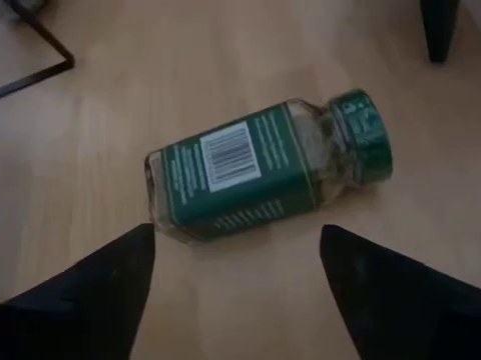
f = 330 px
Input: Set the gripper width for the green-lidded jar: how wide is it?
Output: 51 mm
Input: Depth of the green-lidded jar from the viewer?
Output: 135 mm
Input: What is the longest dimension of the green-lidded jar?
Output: 104 mm
